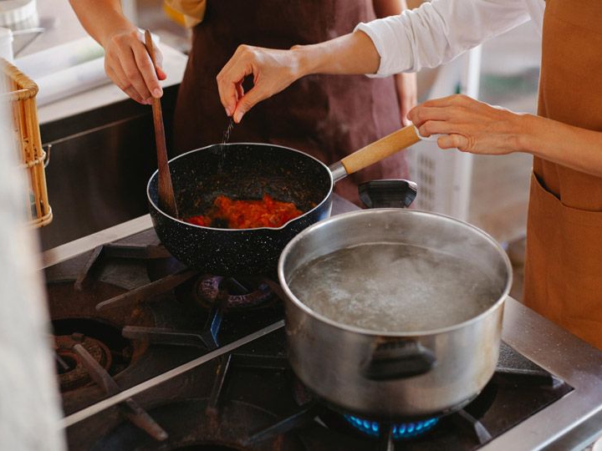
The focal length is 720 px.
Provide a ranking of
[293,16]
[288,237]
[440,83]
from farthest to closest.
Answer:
[440,83]
[293,16]
[288,237]

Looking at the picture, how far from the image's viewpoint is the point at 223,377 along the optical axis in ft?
3.27

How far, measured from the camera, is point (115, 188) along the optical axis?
2.13 meters

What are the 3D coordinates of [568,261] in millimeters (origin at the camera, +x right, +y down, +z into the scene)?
(515, 70, 1383)

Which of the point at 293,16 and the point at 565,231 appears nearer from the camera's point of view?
the point at 565,231

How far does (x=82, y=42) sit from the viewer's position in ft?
7.10

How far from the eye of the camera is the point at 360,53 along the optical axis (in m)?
1.47

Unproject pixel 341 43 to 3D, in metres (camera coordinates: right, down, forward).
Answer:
(0.08, -0.37, 1.46)

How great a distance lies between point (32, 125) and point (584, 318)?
3.51ft

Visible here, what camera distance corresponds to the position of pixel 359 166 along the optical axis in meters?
1.23

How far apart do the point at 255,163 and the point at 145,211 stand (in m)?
0.95

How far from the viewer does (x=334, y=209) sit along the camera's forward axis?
55.6 inches

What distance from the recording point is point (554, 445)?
0.89 meters

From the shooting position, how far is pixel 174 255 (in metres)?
1.14

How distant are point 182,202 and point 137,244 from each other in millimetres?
114

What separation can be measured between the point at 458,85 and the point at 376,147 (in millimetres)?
1407

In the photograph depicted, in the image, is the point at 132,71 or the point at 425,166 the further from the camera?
the point at 425,166

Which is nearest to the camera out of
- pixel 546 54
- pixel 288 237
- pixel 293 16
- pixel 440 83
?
pixel 288 237

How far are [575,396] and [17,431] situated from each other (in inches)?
31.1

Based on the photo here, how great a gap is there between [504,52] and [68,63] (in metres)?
1.72

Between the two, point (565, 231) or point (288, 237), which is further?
point (565, 231)

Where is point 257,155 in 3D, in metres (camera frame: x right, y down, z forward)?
(-0.08, -0.13, 1.36)

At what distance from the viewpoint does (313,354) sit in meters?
0.82
